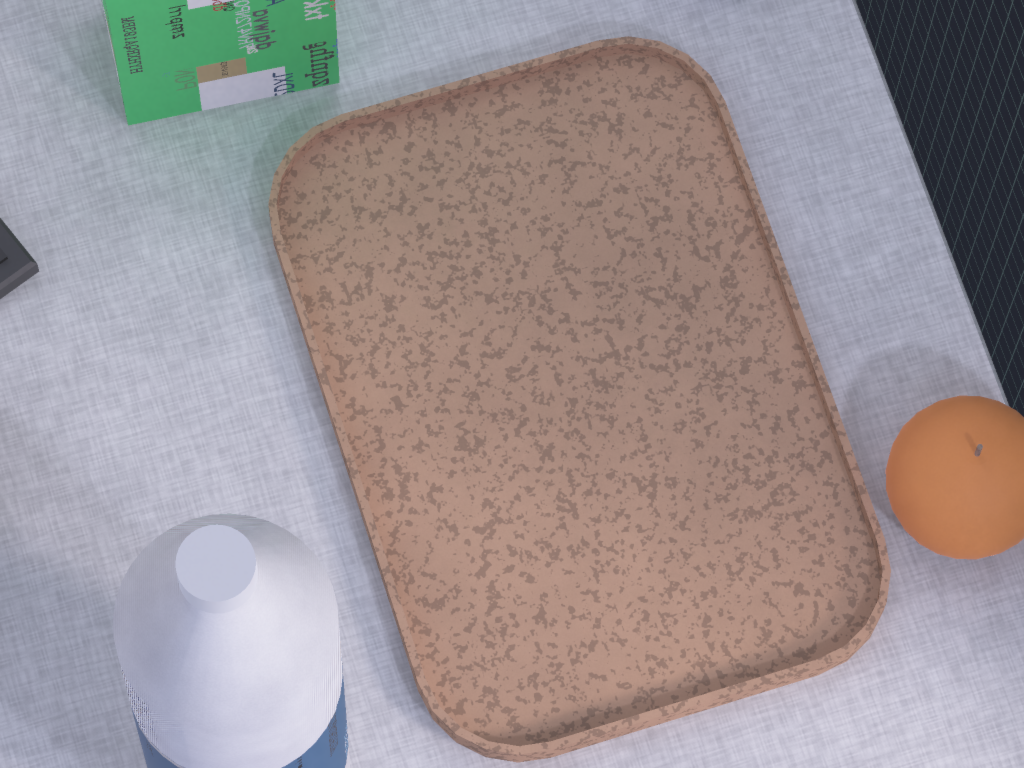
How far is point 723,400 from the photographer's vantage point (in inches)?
75.67

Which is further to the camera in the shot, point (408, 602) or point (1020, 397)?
point (1020, 397)

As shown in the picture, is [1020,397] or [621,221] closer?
[621,221]

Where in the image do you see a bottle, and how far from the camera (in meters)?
[232, 649], 1.601 meters

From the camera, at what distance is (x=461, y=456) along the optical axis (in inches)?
75.24

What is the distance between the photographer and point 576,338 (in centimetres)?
193.1

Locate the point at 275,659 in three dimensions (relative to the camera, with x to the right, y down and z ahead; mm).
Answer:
(-91, 105, 1615)

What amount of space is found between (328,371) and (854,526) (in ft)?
0.818

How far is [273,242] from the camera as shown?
6.387 feet

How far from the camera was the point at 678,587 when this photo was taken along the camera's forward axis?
1893 mm

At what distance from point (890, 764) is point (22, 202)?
475 millimetres

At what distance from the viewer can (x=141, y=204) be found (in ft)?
6.404

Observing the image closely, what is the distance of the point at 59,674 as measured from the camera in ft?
6.160

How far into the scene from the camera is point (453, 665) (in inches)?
73.97

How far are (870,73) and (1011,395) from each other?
61.8cm

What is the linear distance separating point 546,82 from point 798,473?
22.3 cm

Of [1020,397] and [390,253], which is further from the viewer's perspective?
[1020,397]

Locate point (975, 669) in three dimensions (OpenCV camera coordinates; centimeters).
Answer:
(20.7, 12.8, 188.5)
